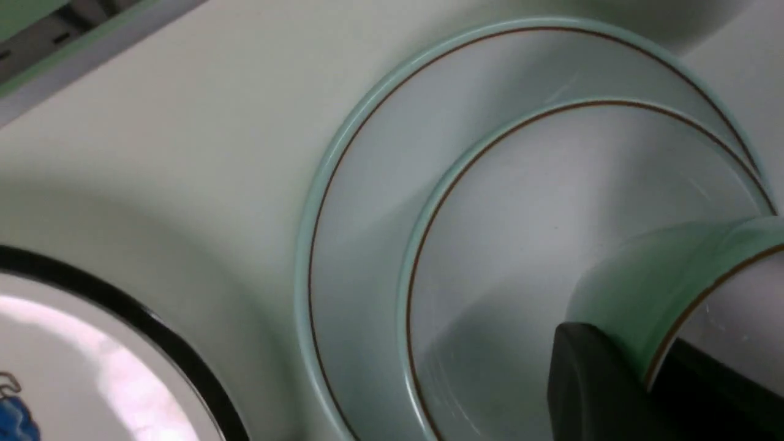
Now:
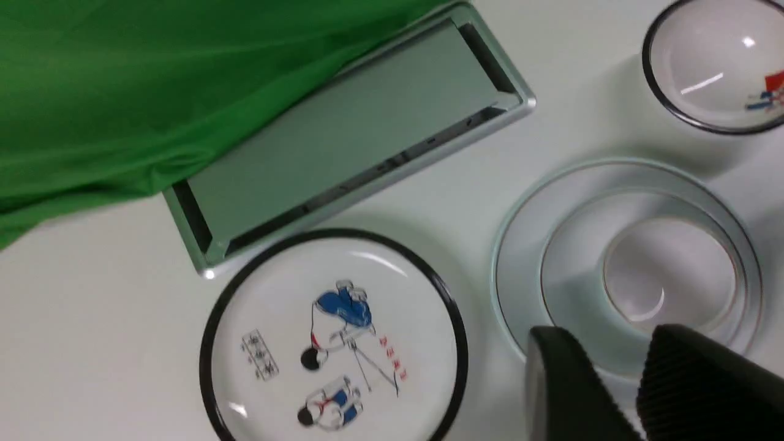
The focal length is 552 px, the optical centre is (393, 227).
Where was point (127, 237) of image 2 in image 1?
out of view
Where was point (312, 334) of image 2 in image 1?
out of view
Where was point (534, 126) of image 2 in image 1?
out of view
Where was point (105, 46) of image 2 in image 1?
out of view
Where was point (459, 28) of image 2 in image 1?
out of view
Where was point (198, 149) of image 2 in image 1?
out of view
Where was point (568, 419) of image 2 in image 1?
on the gripper
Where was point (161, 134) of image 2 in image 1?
out of view
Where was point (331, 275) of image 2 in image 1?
out of view
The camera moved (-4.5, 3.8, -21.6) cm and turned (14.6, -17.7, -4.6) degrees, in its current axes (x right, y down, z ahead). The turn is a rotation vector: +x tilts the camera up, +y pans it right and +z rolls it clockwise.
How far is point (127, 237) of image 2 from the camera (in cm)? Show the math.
Match in image 1: out of view, so can't triangulate
Depth by eye ~ 44.2 cm
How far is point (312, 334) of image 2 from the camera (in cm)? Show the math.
Match in image 1: out of view, so can't triangulate
Depth by eye ~ 40.3 cm
